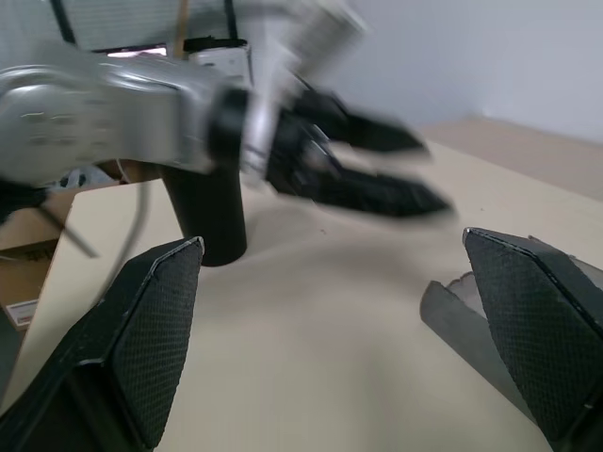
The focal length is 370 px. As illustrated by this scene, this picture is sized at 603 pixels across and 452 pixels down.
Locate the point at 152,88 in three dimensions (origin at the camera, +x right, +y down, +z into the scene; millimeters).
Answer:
(-78, -74, 199)

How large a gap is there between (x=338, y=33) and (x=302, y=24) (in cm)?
2.0

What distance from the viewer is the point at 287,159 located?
20.6cm

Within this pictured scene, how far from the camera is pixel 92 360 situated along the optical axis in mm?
56

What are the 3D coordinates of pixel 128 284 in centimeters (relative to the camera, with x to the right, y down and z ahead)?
(-3.1, 1.1, 6.9)

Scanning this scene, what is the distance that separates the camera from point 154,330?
0.226ft

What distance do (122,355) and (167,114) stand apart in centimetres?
17.6

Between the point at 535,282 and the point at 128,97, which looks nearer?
the point at 535,282

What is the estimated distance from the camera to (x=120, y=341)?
5.9 centimetres

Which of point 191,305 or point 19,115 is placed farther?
point 19,115

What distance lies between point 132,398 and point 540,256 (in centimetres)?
8.1

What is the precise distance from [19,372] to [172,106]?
0.224 meters

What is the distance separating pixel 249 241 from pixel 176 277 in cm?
31.1

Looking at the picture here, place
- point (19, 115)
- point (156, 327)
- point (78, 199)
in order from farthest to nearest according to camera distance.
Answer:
point (78, 199) → point (19, 115) → point (156, 327)

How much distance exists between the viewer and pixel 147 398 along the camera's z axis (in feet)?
0.216

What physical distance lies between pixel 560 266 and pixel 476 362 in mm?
189

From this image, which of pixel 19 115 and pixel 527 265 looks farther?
pixel 19 115

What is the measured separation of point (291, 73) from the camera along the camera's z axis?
8.11 inches

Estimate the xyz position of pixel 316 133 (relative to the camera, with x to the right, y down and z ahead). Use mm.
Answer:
(11, -52, 211)

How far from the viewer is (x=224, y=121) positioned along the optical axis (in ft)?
0.692

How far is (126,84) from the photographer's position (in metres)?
0.195

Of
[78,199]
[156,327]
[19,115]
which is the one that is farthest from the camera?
[78,199]

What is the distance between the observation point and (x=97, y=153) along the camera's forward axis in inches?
8.36
